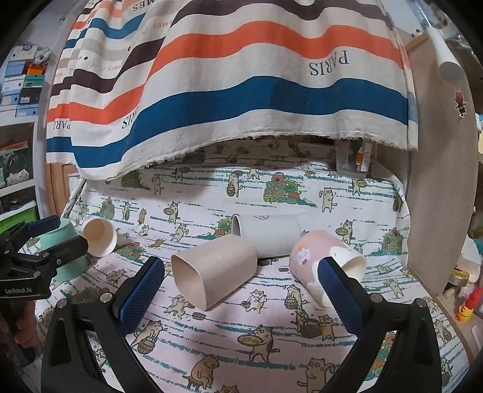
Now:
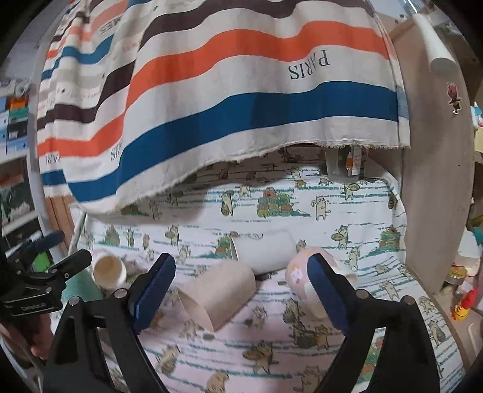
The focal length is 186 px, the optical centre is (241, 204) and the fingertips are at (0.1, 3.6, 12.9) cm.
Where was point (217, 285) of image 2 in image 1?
[216, 258]
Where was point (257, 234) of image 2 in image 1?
[263, 216]
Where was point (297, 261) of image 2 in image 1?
[305, 242]
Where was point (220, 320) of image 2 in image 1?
[214, 299]
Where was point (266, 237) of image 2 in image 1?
[272, 218]
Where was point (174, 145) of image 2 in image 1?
[191, 116]
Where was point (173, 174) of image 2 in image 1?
[184, 143]
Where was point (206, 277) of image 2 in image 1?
[205, 248]
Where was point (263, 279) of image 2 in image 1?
[263, 264]
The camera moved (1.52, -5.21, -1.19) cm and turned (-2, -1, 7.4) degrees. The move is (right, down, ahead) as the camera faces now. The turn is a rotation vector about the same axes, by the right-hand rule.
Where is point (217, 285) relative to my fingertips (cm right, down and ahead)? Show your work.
Match in image 1: (216, 258)
Lens distortion: too large to triangulate
Depth ≈ 23.1 cm
Right of the camera ≈ -3.3 cm
Down from the camera ≈ 10.9 cm
Offset = (right, down, depth) − fingertips = (-3.3, 10.9, 23.1) − (0.1, 3.6, 12.9) = (-3.4, 7.3, 10.2) cm
Is that point where the fingertips would close? no
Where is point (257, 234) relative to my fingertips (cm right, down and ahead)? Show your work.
Match in image 1: (263, 216)
Lens distortion: small
Without the rotation = (263, 216) rotated by (2, 1, -7.4) degrees = (267, 206)
Shift in y = 206 − 234 = -28 px
Pixels from centre = 206 − 204 = 2 px
Depth = (focal length × move down − pixels from centre × move ahead) / shift = (186 × (-5.21) − 2 × (-1.19)) / (-28) = (-969.06 − (-2.38)) / (-28) = -966.68 / (-28) = 34.5 cm
Right of the camera = (x − centre x) × depth / focal length = (257 − 241) × 34.5 / 186 = 3.0 cm
Down from the camera = (y − centre y) × depth / focal length = (234 − 204) × 34.5 / 186 = 5.6 cm
Offset = (right, down, depth) − fingertips = (3.0, 5.6, 34.5) − (0.1, 3.6, 12.9) = (2.9, 2.0, 21.6) cm
Is that point where the fingertips would close? no
